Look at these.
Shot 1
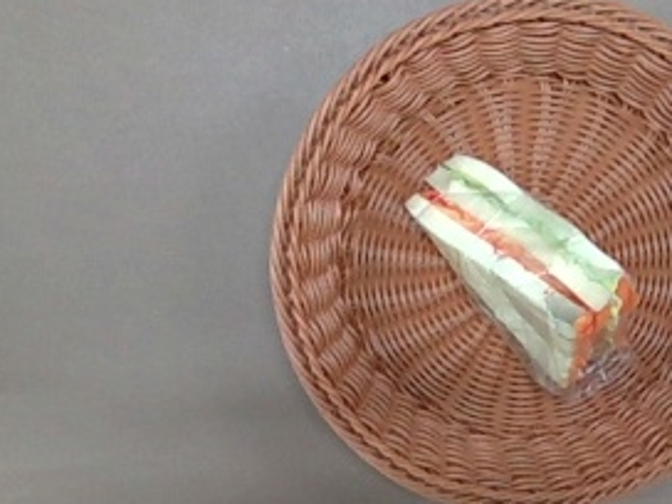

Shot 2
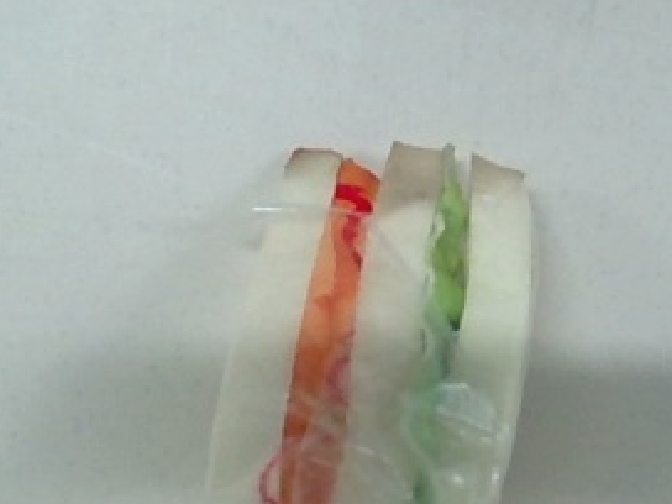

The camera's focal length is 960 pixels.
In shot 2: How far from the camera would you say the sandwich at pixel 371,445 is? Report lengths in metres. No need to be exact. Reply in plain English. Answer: It's roughly 0.14m from the lens.
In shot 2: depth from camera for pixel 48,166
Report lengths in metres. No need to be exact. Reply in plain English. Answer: Looks like 0.21m.
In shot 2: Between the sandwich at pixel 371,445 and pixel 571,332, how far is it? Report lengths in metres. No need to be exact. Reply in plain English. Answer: Approximately 0.08m.
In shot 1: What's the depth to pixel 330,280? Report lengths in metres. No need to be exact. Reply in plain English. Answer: Estimated at 0.57m.
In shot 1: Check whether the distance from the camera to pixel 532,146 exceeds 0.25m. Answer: yes
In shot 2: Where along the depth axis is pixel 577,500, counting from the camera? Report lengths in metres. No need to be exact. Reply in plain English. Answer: 0.21m from the camera.
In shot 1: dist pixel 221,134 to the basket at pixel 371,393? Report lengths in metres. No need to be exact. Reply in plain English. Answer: 0.18m or so.
